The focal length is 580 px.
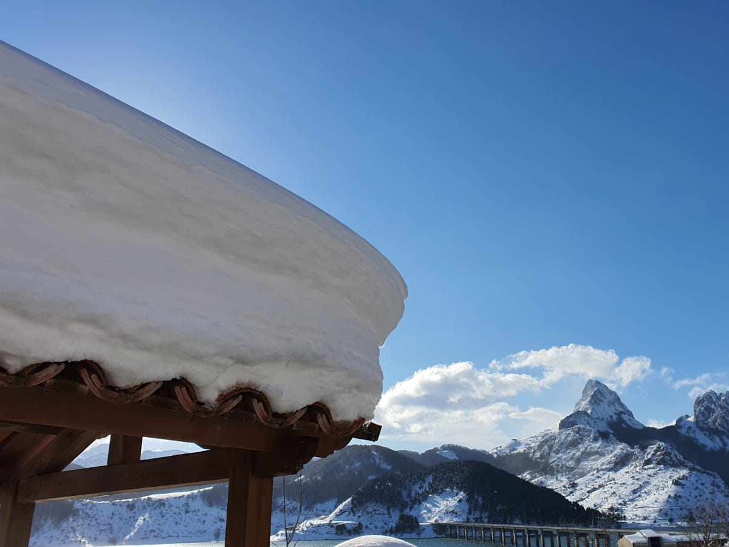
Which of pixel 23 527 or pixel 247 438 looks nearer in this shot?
pixel 247 438

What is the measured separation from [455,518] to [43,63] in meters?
68.7

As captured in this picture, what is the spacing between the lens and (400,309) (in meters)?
3.25

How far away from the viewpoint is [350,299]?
2.74m

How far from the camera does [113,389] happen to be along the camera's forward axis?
1.73m

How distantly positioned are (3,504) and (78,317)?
11.4 ft

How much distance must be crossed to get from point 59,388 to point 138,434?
46 cm

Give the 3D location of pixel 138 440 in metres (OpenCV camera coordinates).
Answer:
(-1.33, 1.00, 3.57)

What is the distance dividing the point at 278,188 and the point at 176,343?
1.14 metres

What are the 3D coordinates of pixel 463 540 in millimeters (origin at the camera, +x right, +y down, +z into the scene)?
(10602, 28402, 61185)

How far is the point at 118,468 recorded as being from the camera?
3.40m

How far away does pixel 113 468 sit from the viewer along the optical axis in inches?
135

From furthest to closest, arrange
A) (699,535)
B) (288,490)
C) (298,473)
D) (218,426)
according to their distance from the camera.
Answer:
(288,490) → (699,535) → (298,473) → (218,426)

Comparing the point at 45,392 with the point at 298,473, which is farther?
the point at 298,473

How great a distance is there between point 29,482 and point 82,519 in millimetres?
55711

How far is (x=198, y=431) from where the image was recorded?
7.28 ft

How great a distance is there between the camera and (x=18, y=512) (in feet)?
13.9

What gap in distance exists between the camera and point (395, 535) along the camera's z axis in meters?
59.9

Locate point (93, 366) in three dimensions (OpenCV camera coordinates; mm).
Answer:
(-746, 258, 1667)

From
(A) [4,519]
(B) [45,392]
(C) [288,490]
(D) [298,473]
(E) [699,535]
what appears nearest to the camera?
(B) [45,392]

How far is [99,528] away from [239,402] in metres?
59.2

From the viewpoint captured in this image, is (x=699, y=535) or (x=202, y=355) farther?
(x=699, y=535)

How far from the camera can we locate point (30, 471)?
418cm
